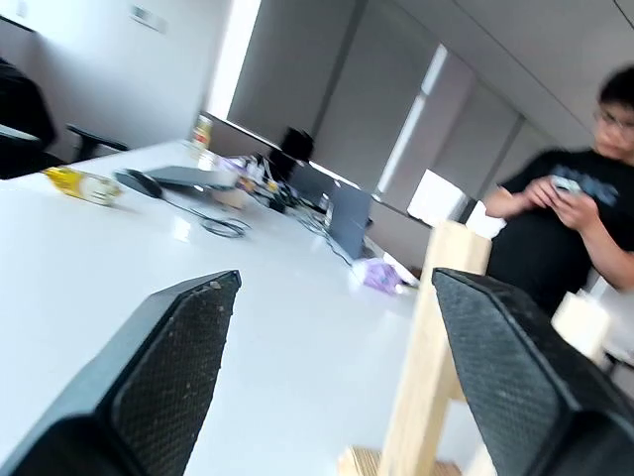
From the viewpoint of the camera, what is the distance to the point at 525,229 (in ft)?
3.558

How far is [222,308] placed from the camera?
0.290 ft

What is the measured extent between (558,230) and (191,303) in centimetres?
124.9

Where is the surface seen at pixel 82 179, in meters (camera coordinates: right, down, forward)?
(-0.402, -0.128, 0.493)

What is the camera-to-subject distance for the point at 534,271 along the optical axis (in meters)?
1.035

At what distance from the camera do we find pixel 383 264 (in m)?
0.866

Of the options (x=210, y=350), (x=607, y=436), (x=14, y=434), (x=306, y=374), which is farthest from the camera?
(x=306, y=374)

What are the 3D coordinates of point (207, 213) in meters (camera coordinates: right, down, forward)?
(-0.301, -0.111, 0.751)

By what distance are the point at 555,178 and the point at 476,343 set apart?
112.0cm

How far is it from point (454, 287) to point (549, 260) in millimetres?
1173

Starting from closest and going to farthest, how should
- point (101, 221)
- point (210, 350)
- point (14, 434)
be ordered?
1. point (210, 350)
2. point (14, 434)
3. point (101, 221)

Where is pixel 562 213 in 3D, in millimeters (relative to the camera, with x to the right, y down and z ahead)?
(727, -137, 935)

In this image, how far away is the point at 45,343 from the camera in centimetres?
24.3

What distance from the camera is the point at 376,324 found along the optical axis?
620 millimetres

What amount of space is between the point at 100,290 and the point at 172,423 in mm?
344

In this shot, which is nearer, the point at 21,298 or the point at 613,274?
the point at 21,298

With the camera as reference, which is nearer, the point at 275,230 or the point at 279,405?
the point at 279,405

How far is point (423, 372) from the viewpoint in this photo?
0.681ft

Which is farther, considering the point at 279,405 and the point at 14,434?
the point at 279,405

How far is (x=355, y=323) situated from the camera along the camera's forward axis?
0.571m

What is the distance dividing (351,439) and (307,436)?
5.0cm

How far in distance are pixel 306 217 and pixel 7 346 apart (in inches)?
46.77

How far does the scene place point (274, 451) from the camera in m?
0.253
